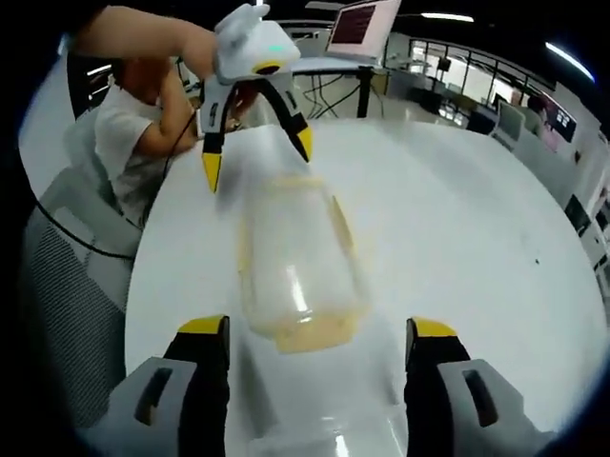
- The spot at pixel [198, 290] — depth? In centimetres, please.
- 17.1 centimetres.
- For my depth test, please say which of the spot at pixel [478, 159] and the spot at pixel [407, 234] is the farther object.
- The spot at pixel [478, 159].
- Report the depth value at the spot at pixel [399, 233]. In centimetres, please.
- 21.6 centimetres.
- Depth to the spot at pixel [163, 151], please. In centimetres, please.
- 33.9 centimetres.
